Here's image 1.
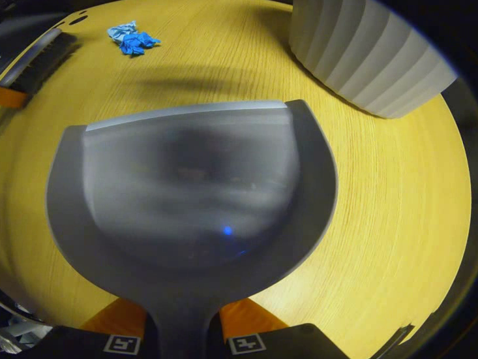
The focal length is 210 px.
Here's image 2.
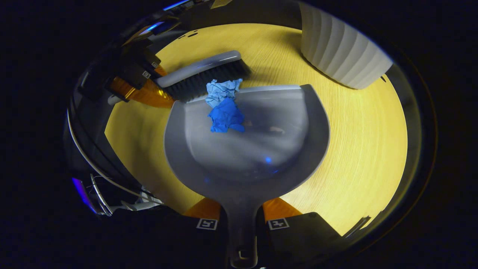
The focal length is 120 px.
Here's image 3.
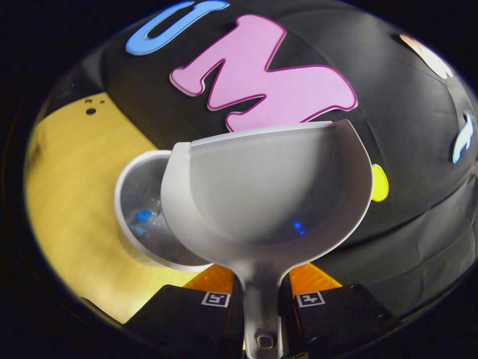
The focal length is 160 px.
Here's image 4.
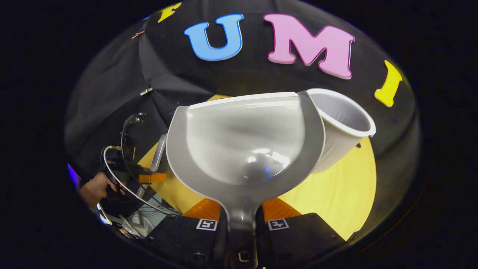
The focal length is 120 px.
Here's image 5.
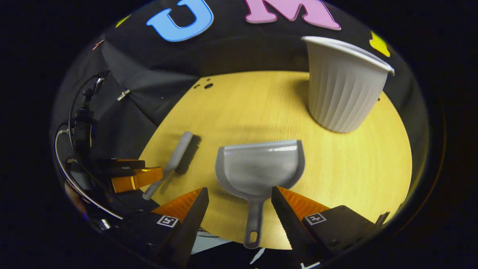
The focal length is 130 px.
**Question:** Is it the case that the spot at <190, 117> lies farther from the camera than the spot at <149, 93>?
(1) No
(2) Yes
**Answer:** (1) No

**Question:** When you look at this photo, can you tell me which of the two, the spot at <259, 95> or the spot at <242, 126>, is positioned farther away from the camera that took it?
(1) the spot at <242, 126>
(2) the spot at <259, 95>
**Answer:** (2) the spot at <259, 95>

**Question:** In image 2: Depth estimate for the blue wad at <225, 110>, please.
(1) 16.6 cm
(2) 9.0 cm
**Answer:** (1) 16.6 cm

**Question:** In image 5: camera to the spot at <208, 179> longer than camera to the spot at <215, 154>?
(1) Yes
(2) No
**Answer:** (2) No

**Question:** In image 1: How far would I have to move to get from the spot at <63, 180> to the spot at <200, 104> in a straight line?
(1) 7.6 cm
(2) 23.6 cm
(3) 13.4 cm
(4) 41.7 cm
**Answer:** (3) 13.4 cm

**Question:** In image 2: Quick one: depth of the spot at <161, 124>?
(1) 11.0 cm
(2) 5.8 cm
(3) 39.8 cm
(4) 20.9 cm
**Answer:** (4) 20.9 cm

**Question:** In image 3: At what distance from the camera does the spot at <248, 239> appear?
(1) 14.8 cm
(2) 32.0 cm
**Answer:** (1) 14.8 cm

